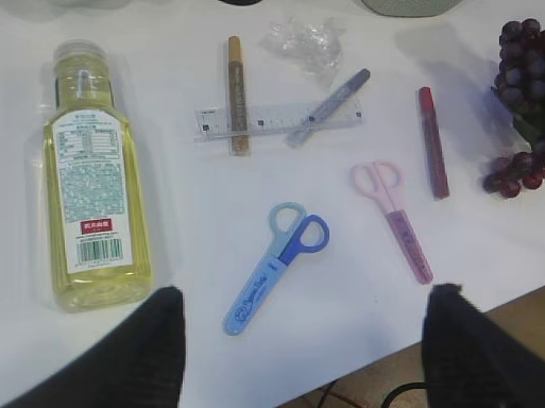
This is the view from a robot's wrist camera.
Q: Would the left-right distance between the bottle seen at (98, 227) and the blue scissors start shrinking if the bottle seen at (98, 227) rolled toward the right of the picture?
A: yes
Q: If the two objects switched spots, which would shift right in the camera's view, the bottle seen at (98, 227) or the blue scissors?
A: the bottle
